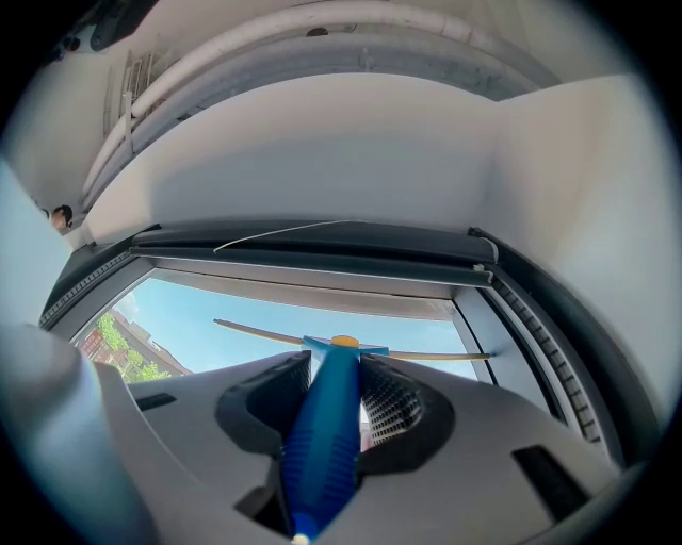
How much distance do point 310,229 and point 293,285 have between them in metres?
0.11

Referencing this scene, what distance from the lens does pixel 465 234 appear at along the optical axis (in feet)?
0.78

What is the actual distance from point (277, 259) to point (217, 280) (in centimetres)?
21.4

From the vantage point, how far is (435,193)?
0.21 meters

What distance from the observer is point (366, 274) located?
170mm

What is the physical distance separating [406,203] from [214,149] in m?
0.36

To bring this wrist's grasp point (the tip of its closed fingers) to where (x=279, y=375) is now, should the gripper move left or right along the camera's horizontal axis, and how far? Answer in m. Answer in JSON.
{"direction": "left", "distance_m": 0.022}

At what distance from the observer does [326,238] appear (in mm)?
191

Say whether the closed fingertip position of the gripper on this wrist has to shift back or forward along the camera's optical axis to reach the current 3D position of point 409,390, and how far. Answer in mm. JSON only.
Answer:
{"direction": "back", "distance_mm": 48}

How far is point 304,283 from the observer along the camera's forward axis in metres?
0.26

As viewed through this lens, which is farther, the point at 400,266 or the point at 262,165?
the point at 262,165

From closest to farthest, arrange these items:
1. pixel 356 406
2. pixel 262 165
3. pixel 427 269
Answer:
pixel 356 406
pixel 427 269
pixel 262 165

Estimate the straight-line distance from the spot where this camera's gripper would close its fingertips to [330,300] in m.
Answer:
0.17

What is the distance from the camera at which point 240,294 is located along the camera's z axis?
308 millimetres

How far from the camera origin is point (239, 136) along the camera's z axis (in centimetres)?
19.6

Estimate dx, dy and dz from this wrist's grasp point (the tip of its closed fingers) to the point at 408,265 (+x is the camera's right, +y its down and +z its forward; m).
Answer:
(0.088, -0.061, 0.064)

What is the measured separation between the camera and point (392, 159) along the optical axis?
19.9 cm

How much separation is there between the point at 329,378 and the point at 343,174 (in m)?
0.26

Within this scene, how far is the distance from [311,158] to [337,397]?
0.29 metres

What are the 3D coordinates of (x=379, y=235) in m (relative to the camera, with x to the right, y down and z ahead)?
(0.053, -0.046, 0.190)

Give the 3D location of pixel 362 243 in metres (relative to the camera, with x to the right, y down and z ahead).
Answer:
(0.031, -0.035, 0.184)

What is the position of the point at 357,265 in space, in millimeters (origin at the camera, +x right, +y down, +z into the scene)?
(23, -8, 174)

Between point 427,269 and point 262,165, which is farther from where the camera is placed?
point 262,165

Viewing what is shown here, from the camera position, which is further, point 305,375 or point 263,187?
point 263,187

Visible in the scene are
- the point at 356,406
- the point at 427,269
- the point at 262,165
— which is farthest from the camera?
the point at 262,165

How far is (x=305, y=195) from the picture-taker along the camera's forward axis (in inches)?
9.67

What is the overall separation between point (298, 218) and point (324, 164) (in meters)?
0.10
